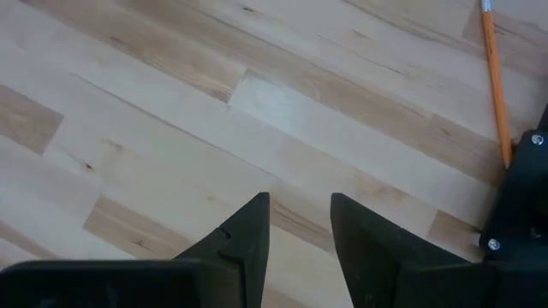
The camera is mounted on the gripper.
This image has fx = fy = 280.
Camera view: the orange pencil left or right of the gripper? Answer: right
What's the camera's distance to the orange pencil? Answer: 11.3in
